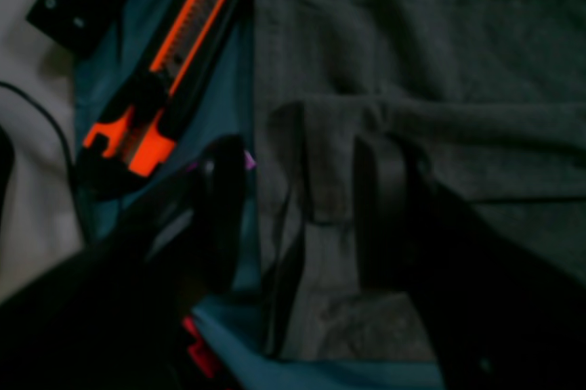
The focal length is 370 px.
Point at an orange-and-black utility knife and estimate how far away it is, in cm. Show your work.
Position in the image: (137, 131)
Opposite edges: (144, 53), (203, 90)
Apparent size = sqrt((203 - 144)**2 + (90 - 53)**2) = 70 px
Physical size ~ 3.6 cm
Distance = focal length * physical size / apparent size = 370 * 3.6 / 70 = 19.0 cm
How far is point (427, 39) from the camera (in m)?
0.201
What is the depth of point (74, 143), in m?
0.213
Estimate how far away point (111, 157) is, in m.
0.195
